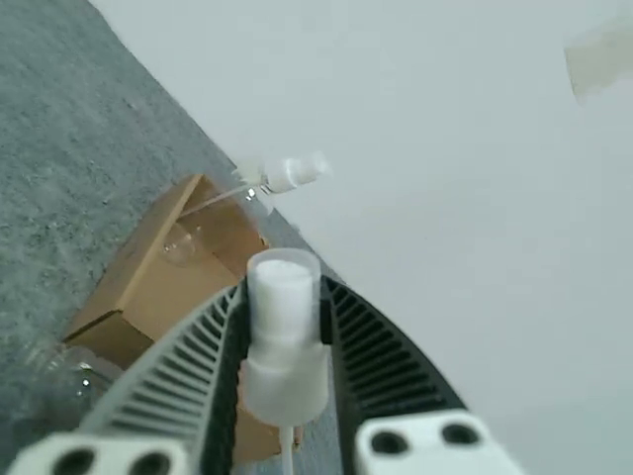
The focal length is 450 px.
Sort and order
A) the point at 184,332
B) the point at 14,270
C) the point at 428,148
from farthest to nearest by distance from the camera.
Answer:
the point at 428,148, the point at 14,270, the point at 184,332

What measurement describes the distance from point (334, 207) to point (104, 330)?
0.403 m

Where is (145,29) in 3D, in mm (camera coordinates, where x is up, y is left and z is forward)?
(238, 190, 502)

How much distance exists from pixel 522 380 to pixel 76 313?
2.255ft

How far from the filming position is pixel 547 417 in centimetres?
76.4

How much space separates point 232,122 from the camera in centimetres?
56.0

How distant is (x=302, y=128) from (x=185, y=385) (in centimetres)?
49.2

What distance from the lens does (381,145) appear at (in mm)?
548

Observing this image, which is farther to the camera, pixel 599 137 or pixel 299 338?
pixel 599 137

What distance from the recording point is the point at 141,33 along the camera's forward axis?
50.3 centimetres

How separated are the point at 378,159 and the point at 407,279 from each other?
19.2 centimetres

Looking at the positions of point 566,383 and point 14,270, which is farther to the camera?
point 566,383

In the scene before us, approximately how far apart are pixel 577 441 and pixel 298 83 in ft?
2.475

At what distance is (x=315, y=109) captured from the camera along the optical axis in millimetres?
536

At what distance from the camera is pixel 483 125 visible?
20.30 inches

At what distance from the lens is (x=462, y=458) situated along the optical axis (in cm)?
7.1

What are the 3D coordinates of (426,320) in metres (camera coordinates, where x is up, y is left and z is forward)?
(-0.121, -0.171, 0.687)

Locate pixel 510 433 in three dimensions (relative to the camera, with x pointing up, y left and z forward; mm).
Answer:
(-346, -351, 807)

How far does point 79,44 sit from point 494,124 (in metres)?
0.438

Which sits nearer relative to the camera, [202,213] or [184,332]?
[184,332]

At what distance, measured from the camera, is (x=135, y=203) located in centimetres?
36.1

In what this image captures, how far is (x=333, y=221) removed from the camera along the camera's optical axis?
2.024ft

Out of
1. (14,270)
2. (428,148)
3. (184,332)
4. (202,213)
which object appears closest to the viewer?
(184,332)
